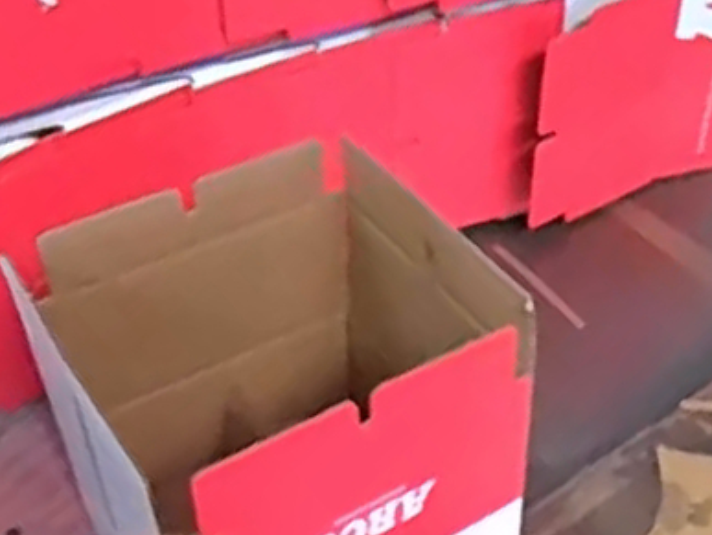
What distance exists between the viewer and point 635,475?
703mm

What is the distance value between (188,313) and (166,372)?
3.7 cm

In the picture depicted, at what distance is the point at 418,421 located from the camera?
50.2 cm

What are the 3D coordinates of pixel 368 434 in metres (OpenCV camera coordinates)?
(0.005, 0.070, 0.493)

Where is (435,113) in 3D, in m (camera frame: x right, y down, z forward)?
(0.053, -0.102, 0.788)

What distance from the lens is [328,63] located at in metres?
0.737

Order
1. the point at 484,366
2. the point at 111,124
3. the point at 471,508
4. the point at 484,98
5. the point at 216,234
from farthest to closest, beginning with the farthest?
1. the point at 484,98
2. the point at 111,124
3. the point at 216,234
4. the point at 471,508
5. the point at 484,366

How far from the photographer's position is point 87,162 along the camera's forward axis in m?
0.696

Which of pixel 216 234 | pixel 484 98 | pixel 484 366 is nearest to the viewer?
pixel 484 366

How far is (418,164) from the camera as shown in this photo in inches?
32.13

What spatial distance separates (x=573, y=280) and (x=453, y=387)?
0.408 m

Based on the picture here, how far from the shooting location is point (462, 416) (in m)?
0.514

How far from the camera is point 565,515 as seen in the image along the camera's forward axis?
68.0 centimetres

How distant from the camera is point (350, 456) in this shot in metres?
0.494

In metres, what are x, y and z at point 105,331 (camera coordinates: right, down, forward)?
(-0.127, 0.033, 0.614)

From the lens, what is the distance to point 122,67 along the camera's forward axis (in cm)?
67.0

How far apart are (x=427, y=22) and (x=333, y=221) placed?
16.3 cm

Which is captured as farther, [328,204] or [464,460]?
[328,204]

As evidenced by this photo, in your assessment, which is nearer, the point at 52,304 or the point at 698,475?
the point at 52,304

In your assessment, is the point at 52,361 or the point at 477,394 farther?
the point at 52,361

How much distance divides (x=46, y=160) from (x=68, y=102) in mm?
37

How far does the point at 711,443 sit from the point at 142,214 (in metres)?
0.373
